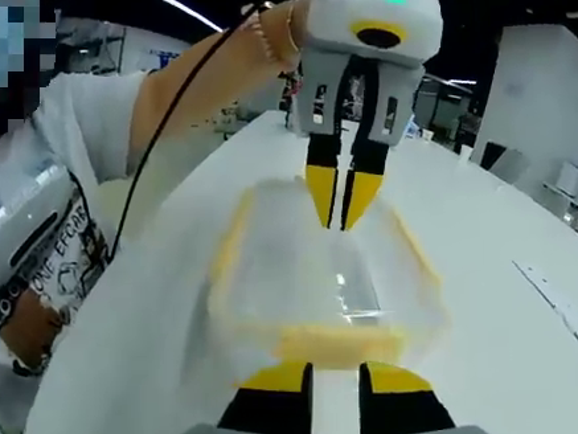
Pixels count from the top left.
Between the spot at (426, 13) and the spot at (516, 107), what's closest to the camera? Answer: Out of the spot at (426, 13) and the spot at (516, 107), closest to the camera is the spot at (426, 13).
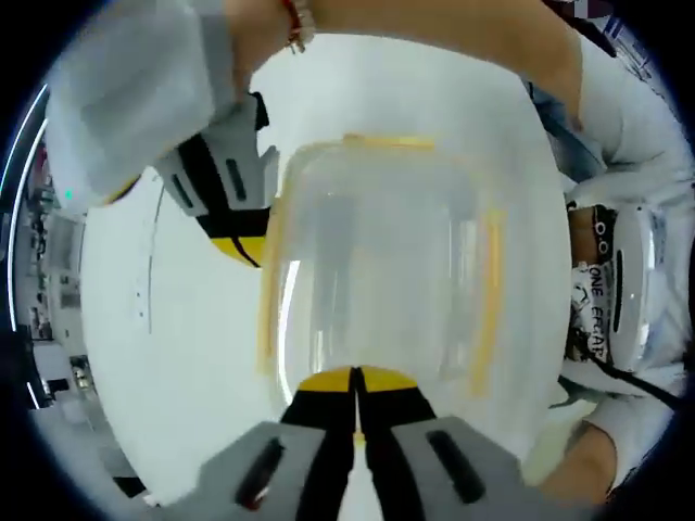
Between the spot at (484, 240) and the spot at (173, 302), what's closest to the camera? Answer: Out of the spot at (484, 240) and the spot at (173, 302), closest to the camera is the spot at (484, 240).
